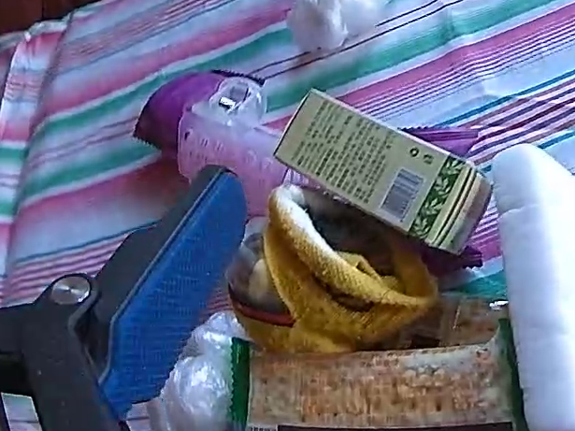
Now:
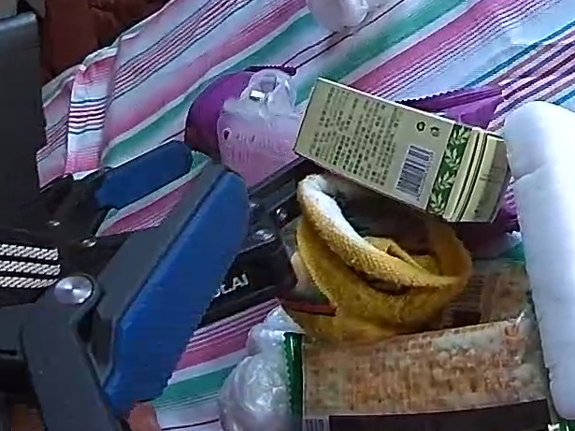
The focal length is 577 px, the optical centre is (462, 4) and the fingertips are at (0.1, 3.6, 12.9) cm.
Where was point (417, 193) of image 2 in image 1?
[401, 215]
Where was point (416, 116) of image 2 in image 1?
[410, 141]
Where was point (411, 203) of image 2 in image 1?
[394, 224]
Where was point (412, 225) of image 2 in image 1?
[380, 247]
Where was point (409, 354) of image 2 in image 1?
[372, 370]
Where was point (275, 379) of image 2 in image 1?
[219, 383]
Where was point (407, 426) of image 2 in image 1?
out of view
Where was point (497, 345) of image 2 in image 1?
[468, 367]
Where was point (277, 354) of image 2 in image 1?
[221, 359]
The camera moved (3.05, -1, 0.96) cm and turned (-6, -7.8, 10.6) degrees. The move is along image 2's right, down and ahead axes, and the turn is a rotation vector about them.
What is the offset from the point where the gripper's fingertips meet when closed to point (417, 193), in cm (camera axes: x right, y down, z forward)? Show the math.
In image 1: (401, 215)
Lens distortion: small
With the camera's turn undone = (401, 215) rotated by (6, 7.8, -10.6) degrees = (513, 149)
Shift in x = 513 - 417 = 96 px
Pixels from centre = 513 - 462 = 51 px
Depth = (focal length × move right - pixels from centre × move ahead) / shift = (577 × 3.05 - 51 × 0.96) / 96 = (1759.85 - 48.96) / 96 = 1710.89 / 96 = 17.8 cm
Right of the camera ≈ -1.5 cm
Down from the camera ≈ 6.1 cm
Offset = (right, down, depth) - fingertips = (-1.5, 6.1, 17.8) - (0.1, 3.6, 12.9) = (-1.6, 2.5, 4.9) cm
Between the fingers? no
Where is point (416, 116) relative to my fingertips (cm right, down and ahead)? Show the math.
In image 1: (410, 141)
Lens distortion: small
With the camera's turn undone = (410, 141) rotated by (6, 7.8, -10.6) degrees = (509, 79)
Shift in x = 509 - 416 = 93 px
Pixels from centre = 509 - 462 = 47 px
Depth = (focal length × move right - pixels from centre × move ahead) / shift = (577 × 3.05 - 47 × 0.96) / 93 = (1759.85 - 45.12) / 93 = 1714.73 / 93 = 18.4 cm
Right of the camera = (x - centre x) × depth / focal length = (416 - 462) × 18.4 / 577 = -1.5 cm
Down from the camera = (y - centre y) × depth / focal length = (116 - 4) × 18.4 / 577 = 3.6 cm
Offset = (right, down, depth) - fingertips = (-1.5, 3.6, 18.4) - (0.1, 3.6, 12.9) = (-1.6, 0.0, 5.5) cm
Between the fingers? no
